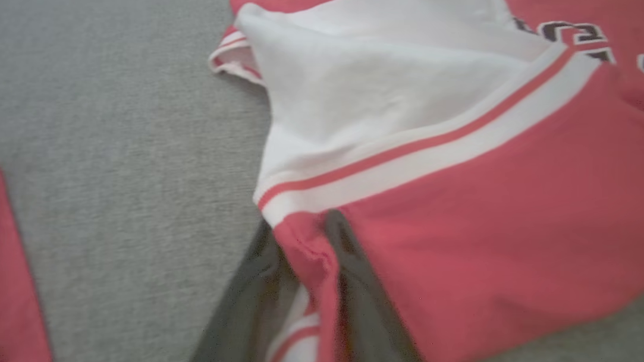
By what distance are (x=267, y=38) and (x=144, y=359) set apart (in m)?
0.117

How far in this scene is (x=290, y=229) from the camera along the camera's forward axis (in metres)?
0.088

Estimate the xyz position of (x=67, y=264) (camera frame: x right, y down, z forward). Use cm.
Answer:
(-8.0, 2.6, 8.3)

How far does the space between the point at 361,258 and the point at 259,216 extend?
0.122 feet

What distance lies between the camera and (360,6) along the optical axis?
13.5cm

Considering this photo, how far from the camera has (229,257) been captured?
8.8cm

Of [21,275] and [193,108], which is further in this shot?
[193,108]

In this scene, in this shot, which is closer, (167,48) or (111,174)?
(111,174)

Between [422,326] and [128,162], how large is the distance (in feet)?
0.372

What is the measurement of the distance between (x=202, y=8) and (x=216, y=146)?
0.356ft

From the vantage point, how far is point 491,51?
12.3 cm

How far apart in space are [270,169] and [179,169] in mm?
34

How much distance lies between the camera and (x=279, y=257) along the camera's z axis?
8.3cm

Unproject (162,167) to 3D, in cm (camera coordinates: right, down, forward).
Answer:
(-5.9, -0.5, 10.4)

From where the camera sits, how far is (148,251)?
8.7cm

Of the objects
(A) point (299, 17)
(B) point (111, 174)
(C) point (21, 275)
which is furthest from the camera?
(A) point (299, 17)

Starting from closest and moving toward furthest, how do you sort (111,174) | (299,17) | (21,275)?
(21,275), (111,174), (299,17)

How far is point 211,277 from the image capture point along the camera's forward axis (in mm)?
85

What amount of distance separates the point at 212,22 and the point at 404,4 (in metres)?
0.100

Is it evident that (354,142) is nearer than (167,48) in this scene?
Yes

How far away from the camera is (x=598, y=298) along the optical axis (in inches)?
3.44

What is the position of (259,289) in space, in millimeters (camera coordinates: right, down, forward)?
(-15, 27, 69)

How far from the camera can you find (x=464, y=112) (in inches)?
4.46
